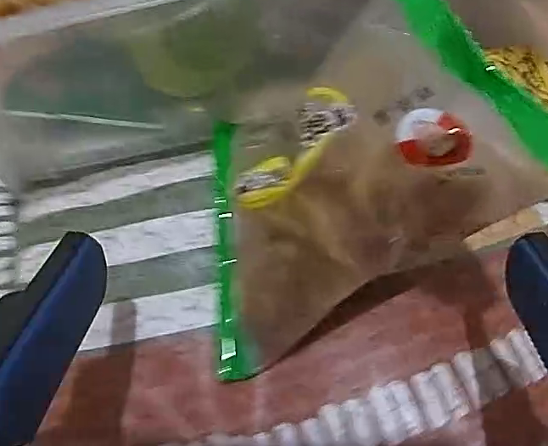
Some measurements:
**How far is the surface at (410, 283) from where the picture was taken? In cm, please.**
Around 15.2 cm.

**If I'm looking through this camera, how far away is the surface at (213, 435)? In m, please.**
Around 0.135 m.

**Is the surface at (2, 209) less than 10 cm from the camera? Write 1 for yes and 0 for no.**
0

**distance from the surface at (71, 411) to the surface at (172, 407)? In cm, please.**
Around 3.0 cm.

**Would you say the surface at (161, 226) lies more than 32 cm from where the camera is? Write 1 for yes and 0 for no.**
0

